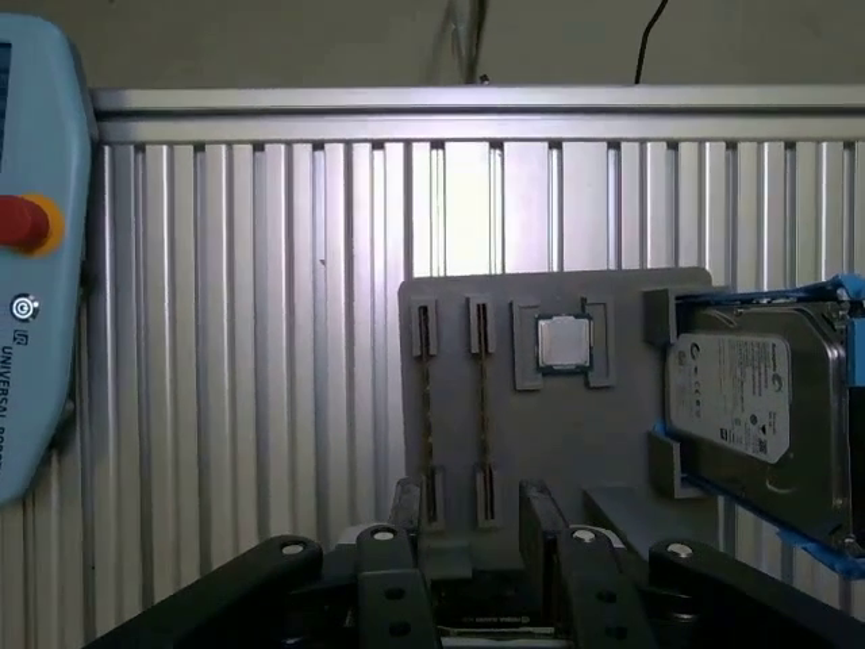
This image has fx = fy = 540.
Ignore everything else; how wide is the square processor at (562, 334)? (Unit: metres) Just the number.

0.034

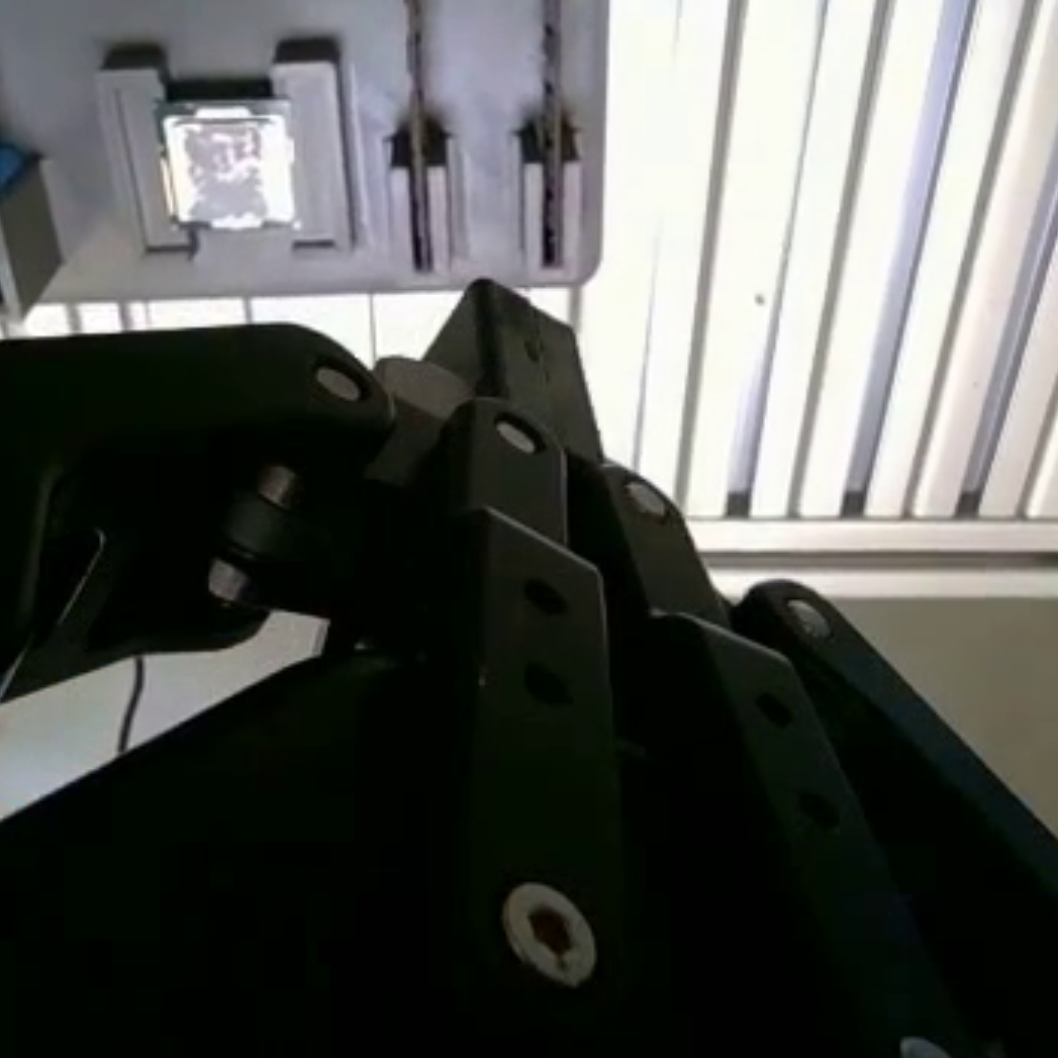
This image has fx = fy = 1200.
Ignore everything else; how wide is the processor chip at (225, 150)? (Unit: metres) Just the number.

0.036

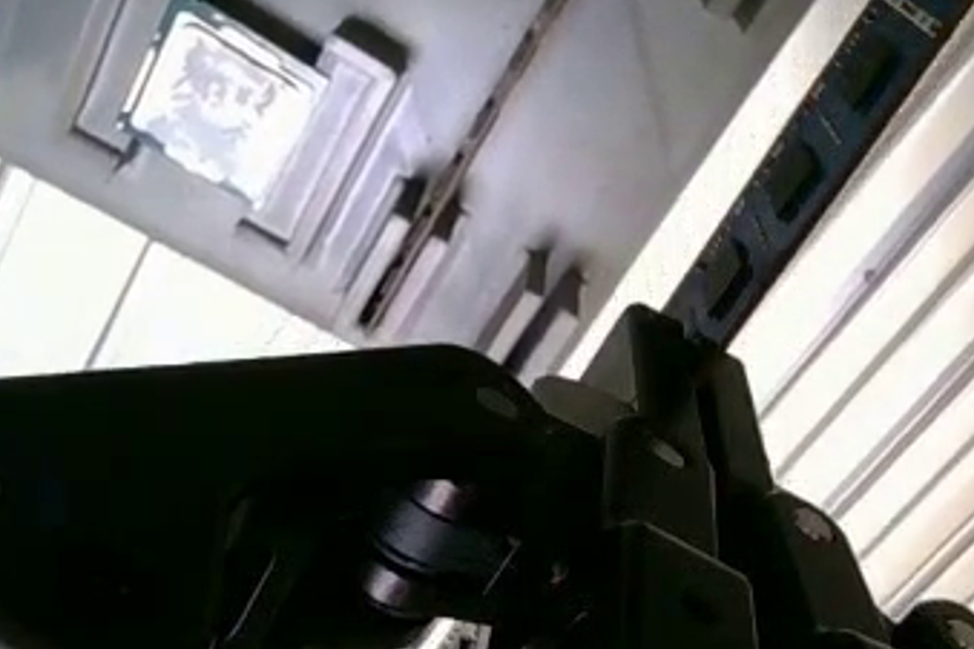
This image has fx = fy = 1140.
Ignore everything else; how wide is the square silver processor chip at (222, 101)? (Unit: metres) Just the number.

0.037

